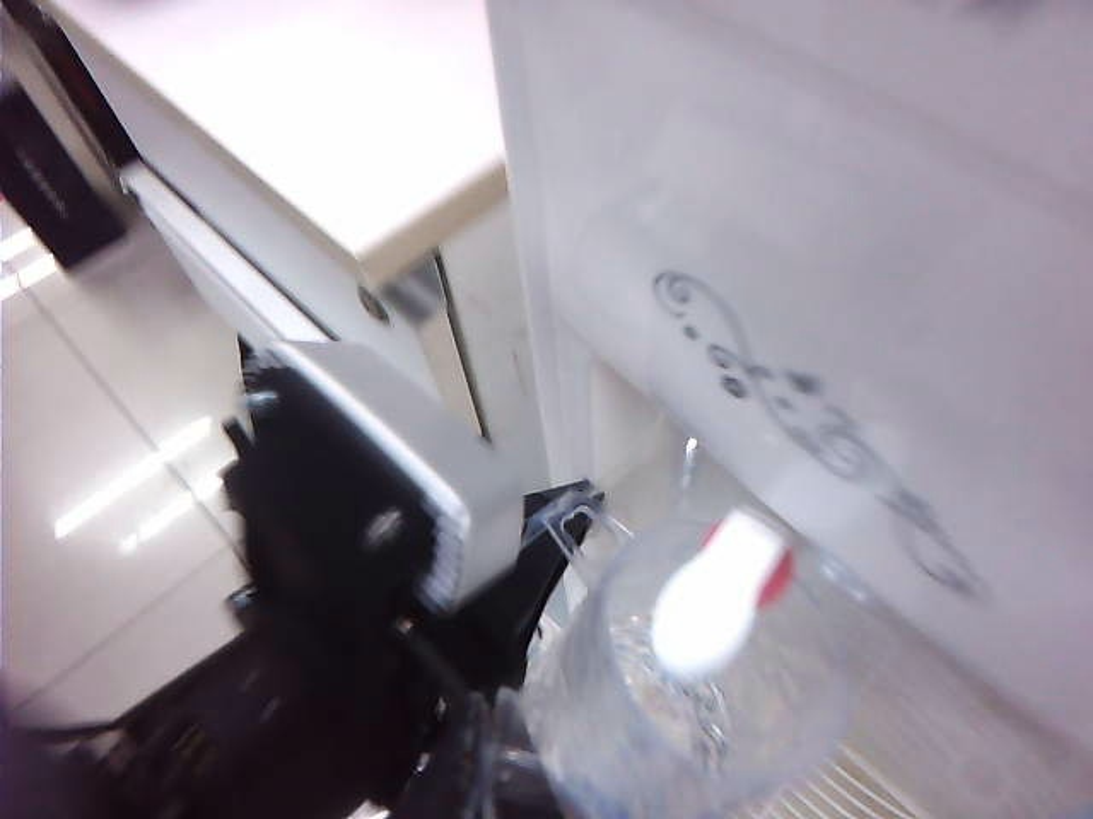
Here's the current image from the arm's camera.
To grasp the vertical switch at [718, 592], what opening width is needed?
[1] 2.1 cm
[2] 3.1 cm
1

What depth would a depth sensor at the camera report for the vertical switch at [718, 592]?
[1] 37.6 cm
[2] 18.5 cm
2

